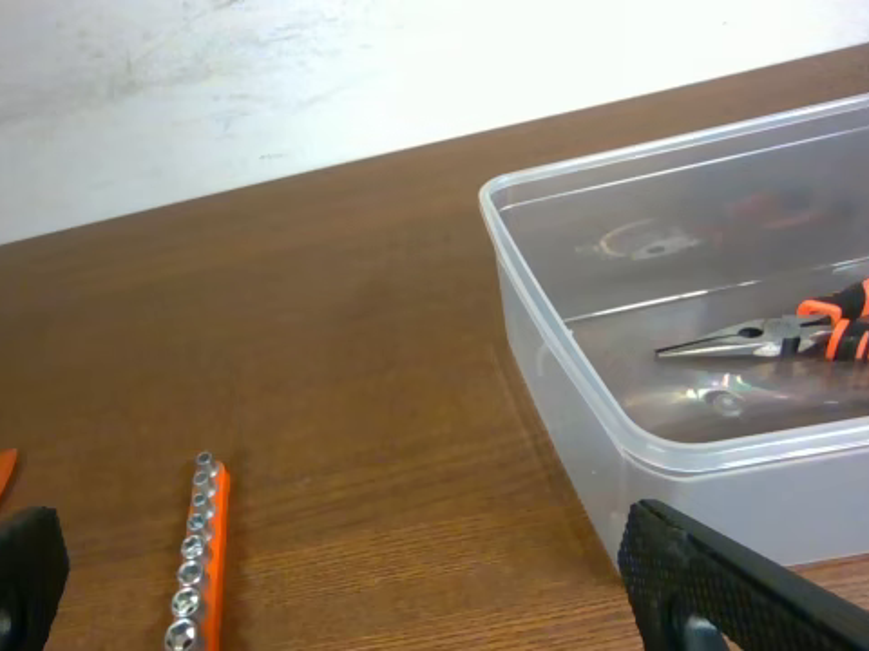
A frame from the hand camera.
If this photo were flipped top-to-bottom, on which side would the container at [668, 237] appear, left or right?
right
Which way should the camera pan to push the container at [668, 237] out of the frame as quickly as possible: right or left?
left
